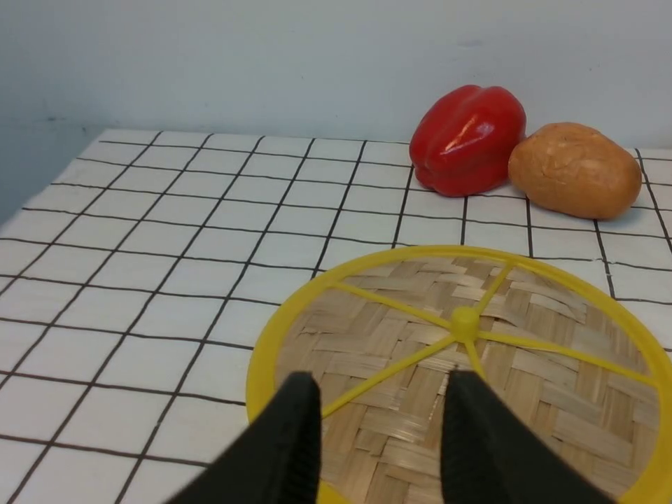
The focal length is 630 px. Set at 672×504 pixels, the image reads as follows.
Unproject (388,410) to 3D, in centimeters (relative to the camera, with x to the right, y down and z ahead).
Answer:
(2.4, 7.1, 28.1)

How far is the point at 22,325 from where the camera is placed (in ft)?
1.239

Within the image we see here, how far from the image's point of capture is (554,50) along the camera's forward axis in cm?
50.6

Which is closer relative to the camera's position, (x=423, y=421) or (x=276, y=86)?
(x=423, y=421)

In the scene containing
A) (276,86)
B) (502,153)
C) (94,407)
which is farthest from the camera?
(276,86)

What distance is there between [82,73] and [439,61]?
31.4cm

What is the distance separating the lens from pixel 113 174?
52.5 centimetres

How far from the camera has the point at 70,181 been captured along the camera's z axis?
0.516 metres

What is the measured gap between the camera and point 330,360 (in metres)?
0.312

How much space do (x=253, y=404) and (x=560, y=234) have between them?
0.251 meters

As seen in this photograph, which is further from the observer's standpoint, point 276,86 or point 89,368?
point 276,86

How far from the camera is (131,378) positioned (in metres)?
0.340

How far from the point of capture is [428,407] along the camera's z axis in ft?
0.912

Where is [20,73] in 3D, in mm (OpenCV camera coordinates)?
(-281, -159, 586)

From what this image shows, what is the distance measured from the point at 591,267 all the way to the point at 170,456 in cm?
27.8

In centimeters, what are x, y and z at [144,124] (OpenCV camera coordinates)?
(-17.6, -11.8, 59.7)

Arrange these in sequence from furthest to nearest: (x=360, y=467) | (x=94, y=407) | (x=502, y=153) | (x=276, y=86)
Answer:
(x=276, y=86) > (x=502, y=153) > (x=94, y=407) > (x=360, y=467)

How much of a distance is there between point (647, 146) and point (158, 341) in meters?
0.434

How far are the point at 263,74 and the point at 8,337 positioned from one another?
29.9cm

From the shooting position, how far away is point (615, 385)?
0.294 metres

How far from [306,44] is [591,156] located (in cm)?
25.0

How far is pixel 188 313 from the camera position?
1.250ft

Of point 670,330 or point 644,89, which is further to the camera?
point 644,89
